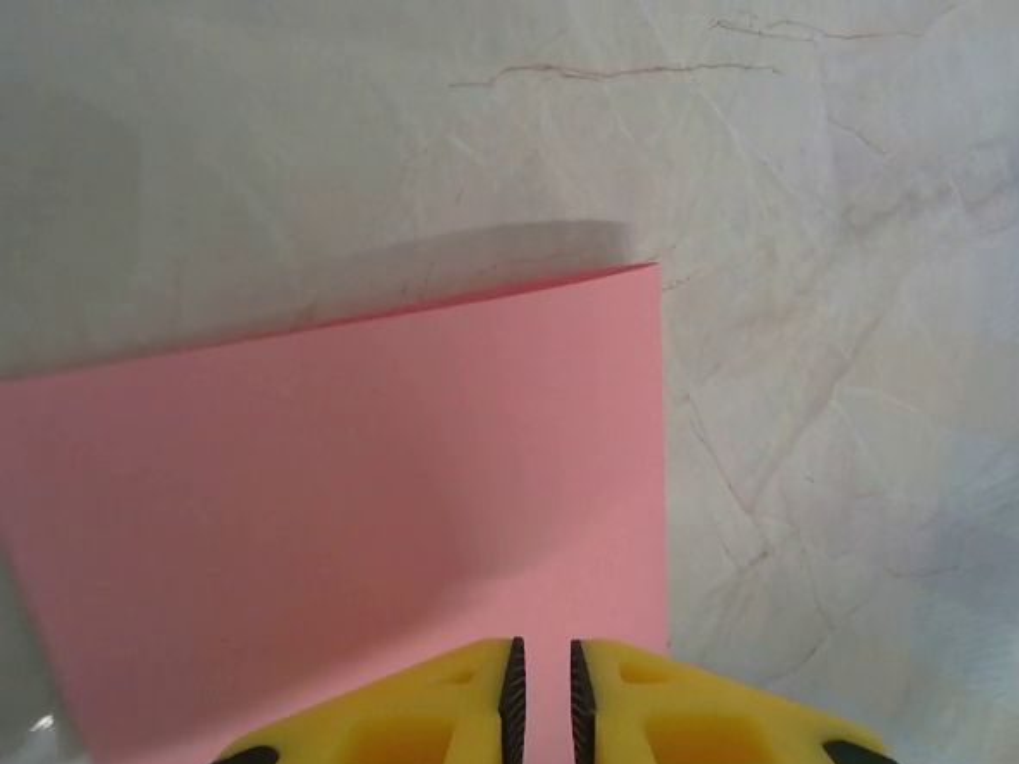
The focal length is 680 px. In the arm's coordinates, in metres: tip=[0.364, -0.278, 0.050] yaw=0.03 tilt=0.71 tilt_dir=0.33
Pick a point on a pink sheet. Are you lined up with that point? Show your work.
Pink sheet: pixel (250, 526)
Going straight down, the gripper lands at: (449, 599)
Gap right in the image ≈ -0.029 m
Gap up in the image ≈ 0.022 m
Image right, in the arm's axes = (cos(yaw), sin(yaw)) = (cos(0.03), sin(0.03)) = (1.000, 0.030)
Image up, in the arm's axes = (-sin(yaw), cos(yaw)) = (-0.030, 1.000)
Move = gap right × image right + gap up × image up = -0.029 × (1.000, 0.030) + 0.022 × (-0.030, 1.000) = (-0.030, 0.021) m
Goal = tip + move = (0.364, -0.278) + (-0.030, 0.021) = (0.334, -0.257) m
Length of the move = √((-0.030)² + 0.021²) = 0.037 m
Lined up (within 0.02 m)? 0.037 ≥ 0.02, so no
